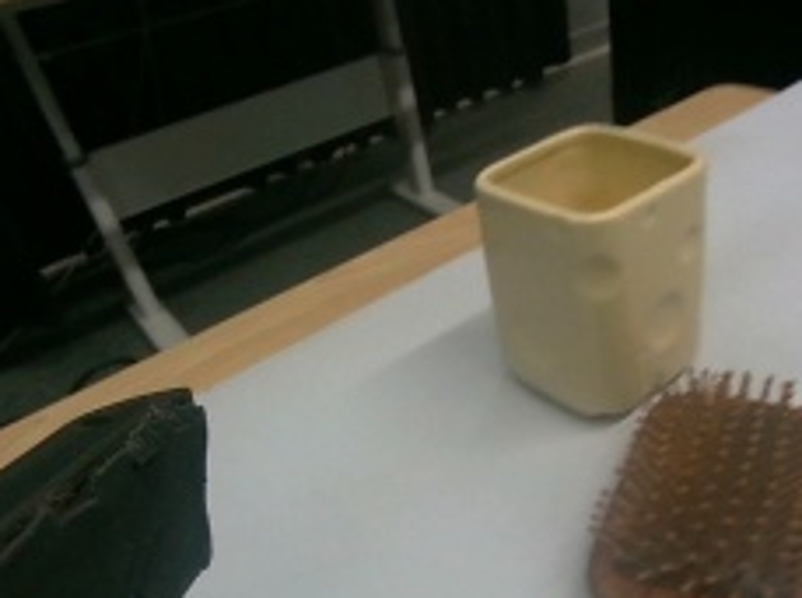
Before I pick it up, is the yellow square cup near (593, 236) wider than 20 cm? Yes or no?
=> no
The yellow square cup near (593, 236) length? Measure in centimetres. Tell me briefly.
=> It's 14 cm long.
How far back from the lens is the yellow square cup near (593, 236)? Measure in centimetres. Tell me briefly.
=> Maybe 30 cm.
